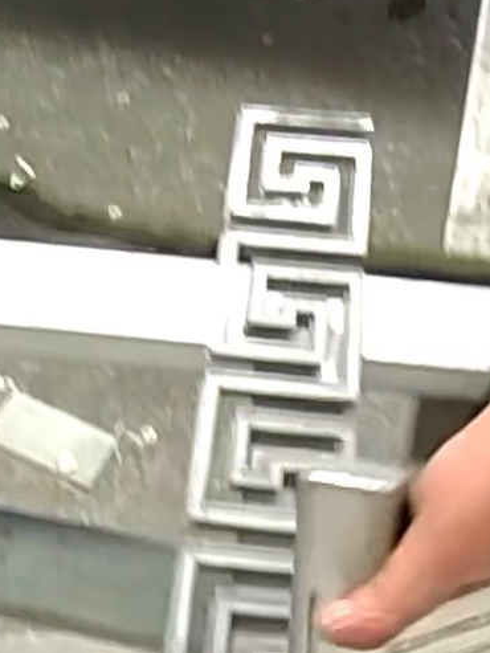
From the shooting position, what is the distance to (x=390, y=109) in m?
1.512

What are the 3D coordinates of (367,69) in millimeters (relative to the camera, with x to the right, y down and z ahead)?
(203, -424, 1590)

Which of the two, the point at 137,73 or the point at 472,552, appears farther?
the point at 137,73

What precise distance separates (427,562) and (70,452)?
98.6cm

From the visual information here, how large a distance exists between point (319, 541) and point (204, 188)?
3.563 ft

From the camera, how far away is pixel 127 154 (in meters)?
1.444

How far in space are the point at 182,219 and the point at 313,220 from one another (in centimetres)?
63.3

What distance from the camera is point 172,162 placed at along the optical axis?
1.438 metres

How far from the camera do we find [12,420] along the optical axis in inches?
51.12

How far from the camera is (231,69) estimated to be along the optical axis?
5.001 feet

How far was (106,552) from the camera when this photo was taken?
2.831 ft

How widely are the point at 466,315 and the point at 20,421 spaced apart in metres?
0.705

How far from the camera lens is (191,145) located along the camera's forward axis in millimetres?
1444

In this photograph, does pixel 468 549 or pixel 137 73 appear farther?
pixel 137 73

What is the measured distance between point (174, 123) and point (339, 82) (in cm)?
28.3

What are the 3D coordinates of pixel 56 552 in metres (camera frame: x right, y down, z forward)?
(-0.159, 0.188, 0.861)

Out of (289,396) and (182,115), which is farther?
(182,115)

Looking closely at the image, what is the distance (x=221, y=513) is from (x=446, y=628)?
13.80 inches

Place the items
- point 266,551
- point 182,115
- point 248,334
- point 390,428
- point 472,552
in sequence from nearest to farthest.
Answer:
1. point 472,552
2. point 266,551
3. point 248,334
4. point 390,428
5. point 182,115

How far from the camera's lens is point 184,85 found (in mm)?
1485

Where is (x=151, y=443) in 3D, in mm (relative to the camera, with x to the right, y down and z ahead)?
(-119, 146, 1288)

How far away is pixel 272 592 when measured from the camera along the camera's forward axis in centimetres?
69.5

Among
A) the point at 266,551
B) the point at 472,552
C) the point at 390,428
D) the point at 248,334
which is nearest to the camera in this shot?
the point at 472,552
